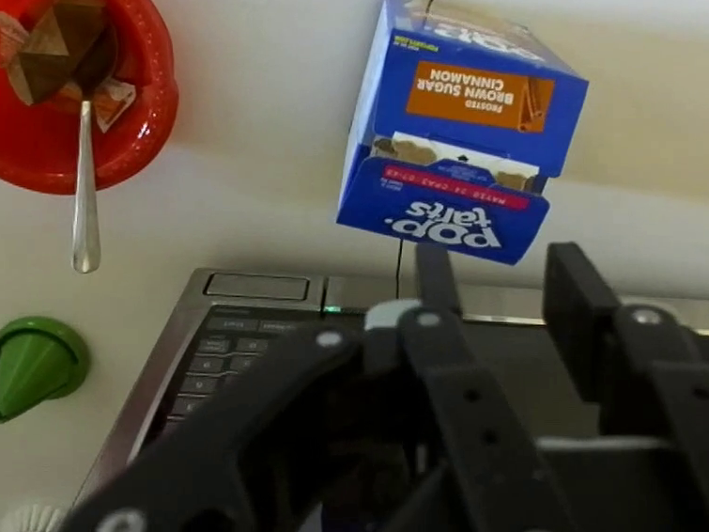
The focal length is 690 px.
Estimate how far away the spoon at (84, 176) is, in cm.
41.7
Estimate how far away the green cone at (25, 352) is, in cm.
50.2
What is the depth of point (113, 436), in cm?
33.0
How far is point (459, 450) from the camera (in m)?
0.086
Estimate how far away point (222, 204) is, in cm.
47.3
